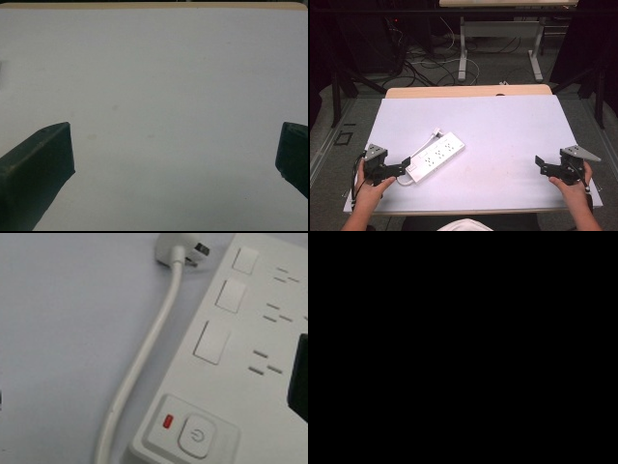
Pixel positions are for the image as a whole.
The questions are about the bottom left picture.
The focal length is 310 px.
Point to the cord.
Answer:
(129, 380)

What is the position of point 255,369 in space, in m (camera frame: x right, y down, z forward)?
(0.052, 0.011, 0.168)

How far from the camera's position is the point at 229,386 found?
0.16m

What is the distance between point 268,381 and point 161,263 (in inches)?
5.05

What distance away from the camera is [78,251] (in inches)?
9.32

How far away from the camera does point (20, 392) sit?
158 millimetres

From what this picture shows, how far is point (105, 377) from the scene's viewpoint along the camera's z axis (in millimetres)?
174

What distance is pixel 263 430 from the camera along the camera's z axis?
14.7 centimetres

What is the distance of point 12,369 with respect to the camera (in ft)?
0.54

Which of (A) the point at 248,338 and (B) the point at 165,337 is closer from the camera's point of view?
(A) the point at 248,338

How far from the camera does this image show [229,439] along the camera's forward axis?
0.457ft

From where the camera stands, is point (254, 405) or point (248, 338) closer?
point (254, 405)

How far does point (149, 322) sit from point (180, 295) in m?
0.04

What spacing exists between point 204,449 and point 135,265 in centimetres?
15.4

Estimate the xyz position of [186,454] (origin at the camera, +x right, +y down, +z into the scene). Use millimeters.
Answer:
(13, 44, 131)

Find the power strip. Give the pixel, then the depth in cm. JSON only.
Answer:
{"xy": [255, 387], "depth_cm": 16.1}

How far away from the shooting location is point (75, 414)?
0.16m

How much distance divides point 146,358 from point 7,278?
0.381 ft

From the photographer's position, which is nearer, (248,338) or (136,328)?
(248,338)
